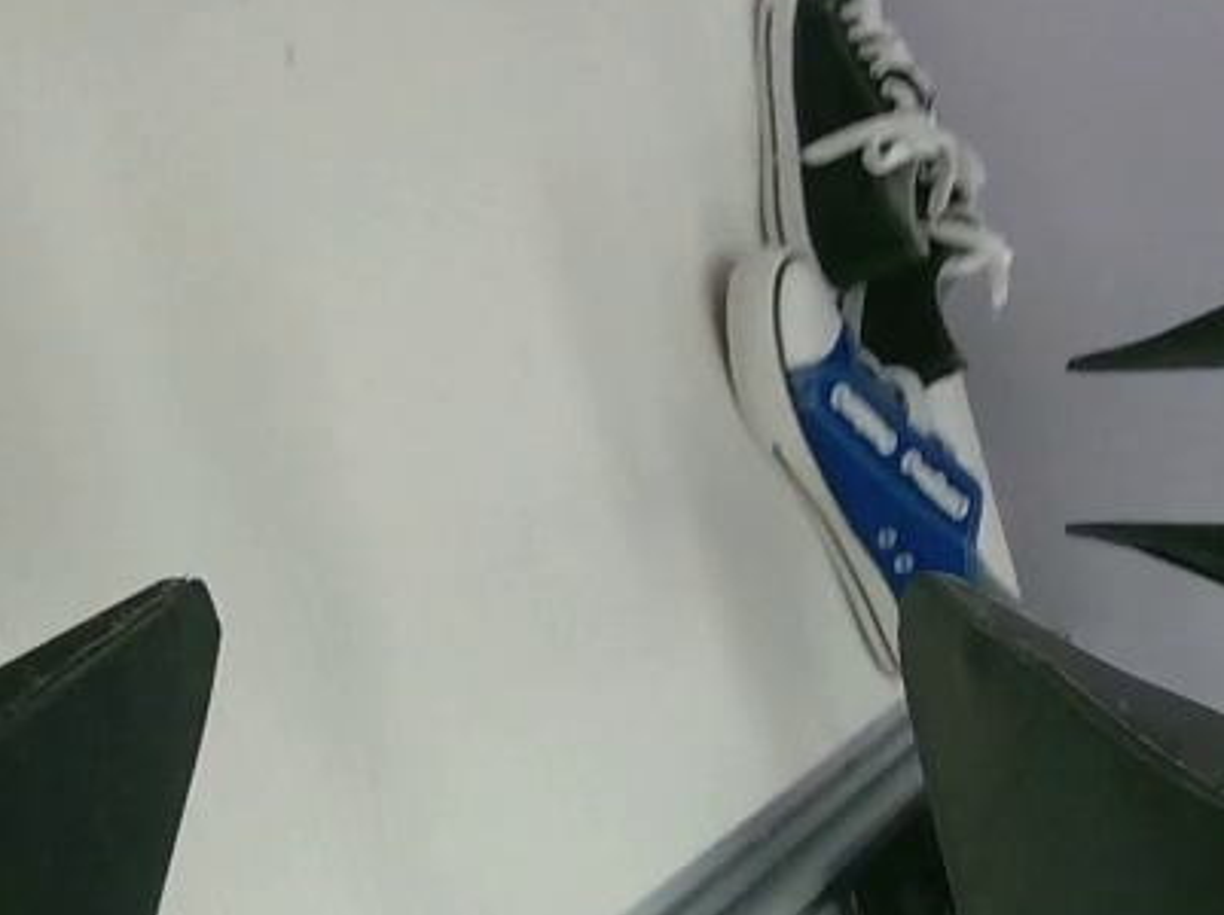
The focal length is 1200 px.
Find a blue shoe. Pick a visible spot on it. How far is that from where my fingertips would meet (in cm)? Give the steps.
Where the fingertips would meet: pixel (551, 606), depth ~ 14.9 cm
Blue shoe: pixel (837, 413), depth ~ 58.0 cm
Forward = object depth - fingertip depth = 58.0 - 14.9 = 43.1 cm
Right of the fingertips ~ 14.2 cm
Down from the fingertips ~ -3.9 cm
Total distance = sqrt(forward**2 + right**2 + down**2) = sqrt(43.1**2 + 14.2**2 + (-3.9)**2) = 45.5 cm
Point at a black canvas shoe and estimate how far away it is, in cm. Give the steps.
Location: (871, 184)
Edge pixels: (765, 225), (943, 126)
Size in the image = sqrt((943 - 765)**2 + (225 - 126)**2) = 204 px
True size ~ 11.2 cm
Distance = focal length * true size / size in the image = 1200 * 11.2 / 204 = 65.9 cm
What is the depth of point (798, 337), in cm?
57.9
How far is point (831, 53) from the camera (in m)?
0.68
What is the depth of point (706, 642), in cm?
53.1
